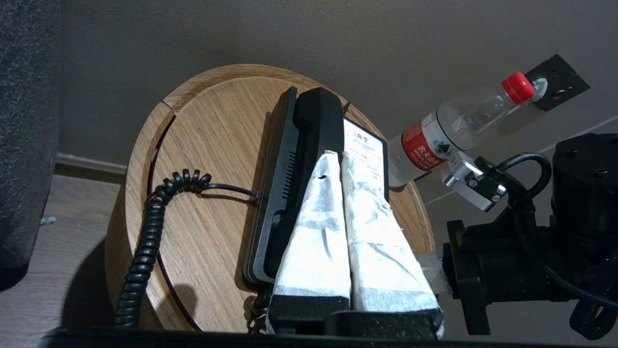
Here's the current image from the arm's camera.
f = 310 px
Prompt: Which one is more distant from the lens: the point at (x=33, y=209) or the point at (x=454, y=61)?
Response: the point at (x=454, y=61)

Prompt: hey which is further back, the point at (x=481, y=46) or the point at (x=30, y=281)
Response: the point at (x=30, y=281)

Prompt: Compare the depth of the point at (x=327, y=59) and the point at (x=55, y=161); which is closer to the camera?
Response: the point at (x=327, y=59)

Prompt: Along the viewing direction, how far away is the point at (x=109, y=52)? No need to be exact.
Response: 0.47 m

